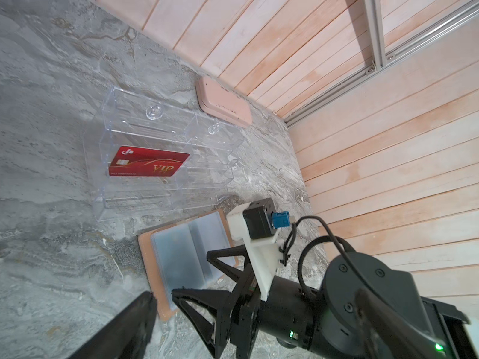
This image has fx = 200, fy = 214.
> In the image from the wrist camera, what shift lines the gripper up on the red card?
Left 136mm, up 4mm
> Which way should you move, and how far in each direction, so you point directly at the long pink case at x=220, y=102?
Left 75mm, up 36mm
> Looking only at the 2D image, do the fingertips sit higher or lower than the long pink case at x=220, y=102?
Lower
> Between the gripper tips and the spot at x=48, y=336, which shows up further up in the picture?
The gripper tips
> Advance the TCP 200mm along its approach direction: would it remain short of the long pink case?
Yes
